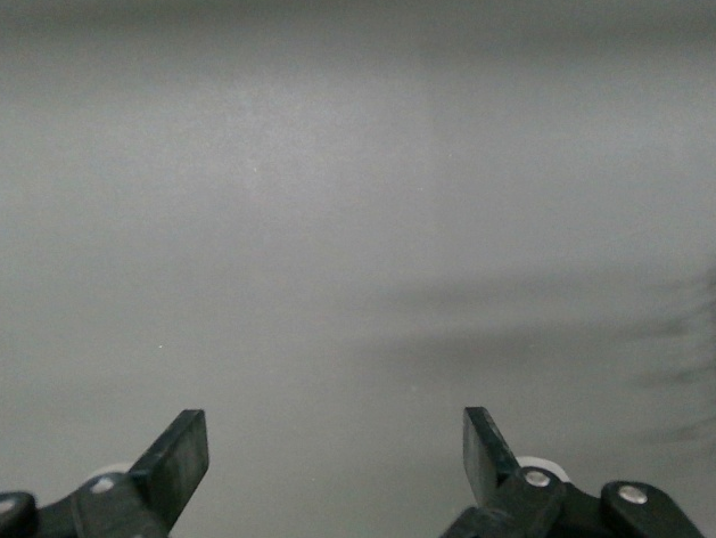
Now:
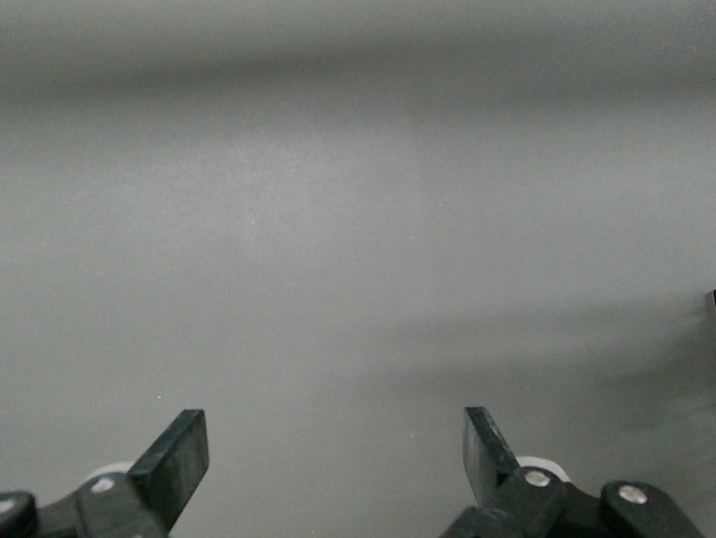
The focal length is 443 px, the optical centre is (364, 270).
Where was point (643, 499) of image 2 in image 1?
on the gripper
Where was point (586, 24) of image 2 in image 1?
out of view
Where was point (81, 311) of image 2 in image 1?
[78, 258]
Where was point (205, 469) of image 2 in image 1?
on the gripper
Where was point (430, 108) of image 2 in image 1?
[444, 50]
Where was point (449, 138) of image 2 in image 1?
[462, 83]
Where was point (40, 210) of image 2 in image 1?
[32, 151]
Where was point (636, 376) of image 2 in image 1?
[641, 336]
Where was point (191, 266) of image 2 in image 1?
[191, 213]
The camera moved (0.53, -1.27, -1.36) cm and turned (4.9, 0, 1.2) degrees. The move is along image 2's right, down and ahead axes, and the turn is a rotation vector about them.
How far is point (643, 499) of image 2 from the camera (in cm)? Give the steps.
Match in image 1: it moves with the camera, so can't triangulate
Depth by eye ~ 9.3 cm
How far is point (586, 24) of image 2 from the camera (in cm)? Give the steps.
Match in image 1: out of view, so can't triangulate
Depth by eye ~ 52.3 cm
